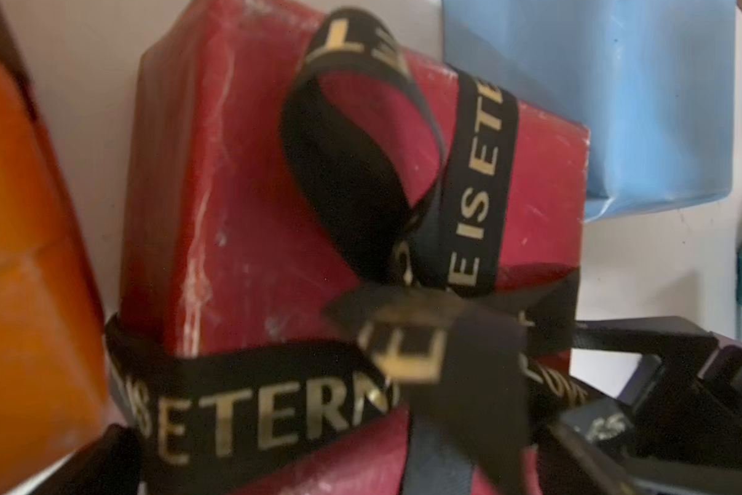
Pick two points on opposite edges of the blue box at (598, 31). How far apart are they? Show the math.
True size ≈ 13.9 cm
Opposite edges: (444, 31), (734, 31)
Size in pixels = 734 - 444 = 290 px
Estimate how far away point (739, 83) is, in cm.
43.6
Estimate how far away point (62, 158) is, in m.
0.12
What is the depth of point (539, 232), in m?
0.12
